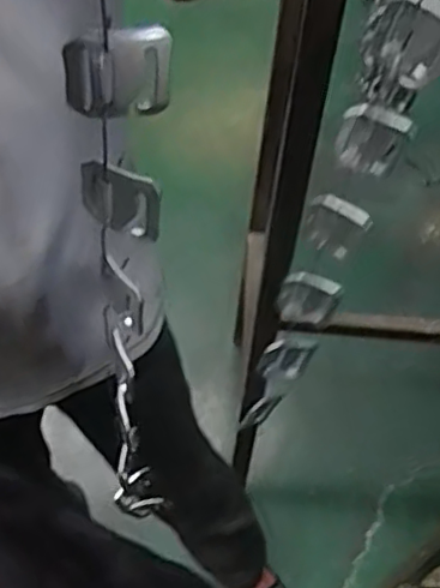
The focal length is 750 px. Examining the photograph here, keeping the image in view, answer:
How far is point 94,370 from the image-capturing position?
0.694m

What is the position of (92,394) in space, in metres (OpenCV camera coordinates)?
(-0.123, 0.098, 0.712)

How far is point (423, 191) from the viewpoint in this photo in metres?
1.828

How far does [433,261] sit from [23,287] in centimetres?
152.9

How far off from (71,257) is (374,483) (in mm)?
1072

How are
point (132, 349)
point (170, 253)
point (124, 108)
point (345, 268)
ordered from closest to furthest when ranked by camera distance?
point (124, 108), point (132, 349), point (170, 253), point (345, 268)

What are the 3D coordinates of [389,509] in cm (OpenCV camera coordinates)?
(32.5, 41.9, 144.5)

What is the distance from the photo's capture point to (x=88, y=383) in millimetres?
700

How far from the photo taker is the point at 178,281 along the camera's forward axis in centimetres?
169.8

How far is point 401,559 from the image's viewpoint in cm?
137.7

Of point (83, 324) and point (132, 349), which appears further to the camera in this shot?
point (132, 349)

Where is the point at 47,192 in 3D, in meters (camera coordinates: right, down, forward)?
(-0.122, -0.070, 0.529)

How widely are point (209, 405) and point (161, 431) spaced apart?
29.42 inches

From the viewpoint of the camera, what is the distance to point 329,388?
5.260 ft

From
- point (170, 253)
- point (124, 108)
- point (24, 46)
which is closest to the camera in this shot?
point (124, 108)

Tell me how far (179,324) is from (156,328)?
893 mm

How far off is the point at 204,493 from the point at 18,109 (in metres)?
0.597

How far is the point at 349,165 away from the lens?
175.2 centimetres

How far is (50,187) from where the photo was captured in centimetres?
52.9

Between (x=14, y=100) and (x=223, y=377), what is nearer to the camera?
(x=14, y=100)

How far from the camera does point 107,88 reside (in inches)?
11.92

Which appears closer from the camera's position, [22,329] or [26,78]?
[26,78]

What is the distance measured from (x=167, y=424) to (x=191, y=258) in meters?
0.905
